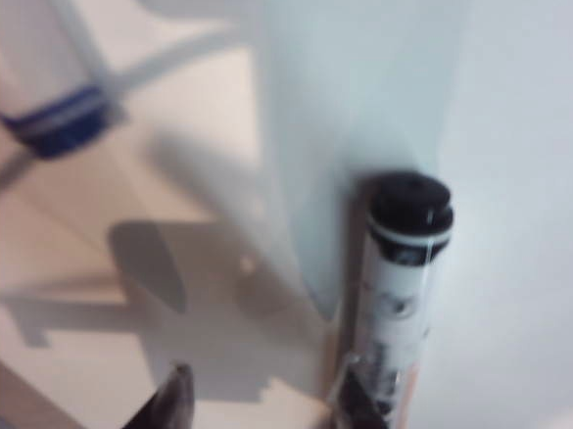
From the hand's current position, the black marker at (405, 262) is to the right.
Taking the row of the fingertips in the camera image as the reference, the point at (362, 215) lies above it.
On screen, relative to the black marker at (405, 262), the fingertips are lower.
